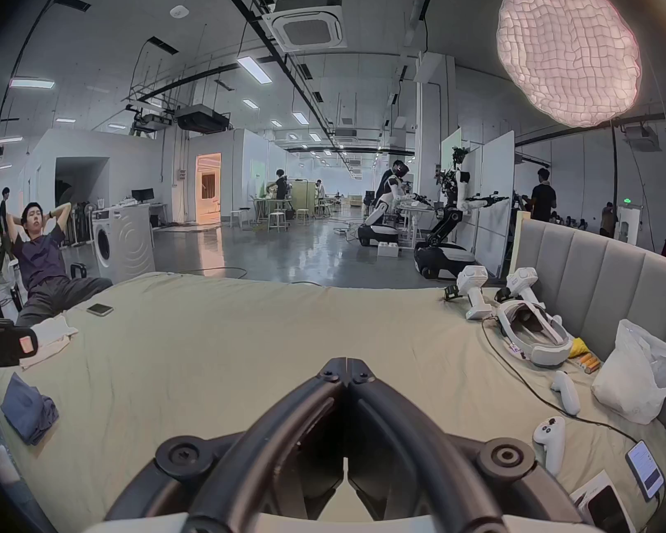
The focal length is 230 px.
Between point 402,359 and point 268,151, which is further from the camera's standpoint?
point 268,151

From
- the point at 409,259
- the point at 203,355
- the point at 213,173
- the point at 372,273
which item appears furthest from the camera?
the point at 213,173

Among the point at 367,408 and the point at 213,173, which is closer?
the point at 367,408

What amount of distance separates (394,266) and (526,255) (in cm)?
218.4

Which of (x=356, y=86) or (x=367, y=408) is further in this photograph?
(x=356, y=86)

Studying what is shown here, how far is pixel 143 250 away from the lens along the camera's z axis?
82.61 inches

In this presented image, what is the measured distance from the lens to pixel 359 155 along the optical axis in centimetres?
653.9

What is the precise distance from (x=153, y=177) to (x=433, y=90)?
866.3cm

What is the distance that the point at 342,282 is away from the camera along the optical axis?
2451mm

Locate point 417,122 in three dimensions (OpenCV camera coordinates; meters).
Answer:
(2.161, -3.754, 5.054)

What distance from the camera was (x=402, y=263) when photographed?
3.093 meters

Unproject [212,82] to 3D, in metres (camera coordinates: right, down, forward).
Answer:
(-3.746, -5.434, 4.977)

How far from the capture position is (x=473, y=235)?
307.3cm

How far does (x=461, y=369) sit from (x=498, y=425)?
0.184m

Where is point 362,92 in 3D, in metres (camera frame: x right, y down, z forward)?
(0.827, -5.425, 5.947)

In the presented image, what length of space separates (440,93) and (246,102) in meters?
5.740

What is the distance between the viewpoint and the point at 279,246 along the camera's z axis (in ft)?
13.095

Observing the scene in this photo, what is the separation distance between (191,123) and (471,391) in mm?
7971

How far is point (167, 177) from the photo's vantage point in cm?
586.4

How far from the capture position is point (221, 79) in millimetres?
4992

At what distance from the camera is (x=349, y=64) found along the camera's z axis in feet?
16.115

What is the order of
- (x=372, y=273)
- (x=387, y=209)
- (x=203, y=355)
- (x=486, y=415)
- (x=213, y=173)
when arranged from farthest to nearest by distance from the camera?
(x=213, y=173), (x=387, y=209), (x=372, y=273), (x=203, y=355), (x=486, y=415)

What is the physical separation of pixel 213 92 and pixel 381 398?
27.190 ft
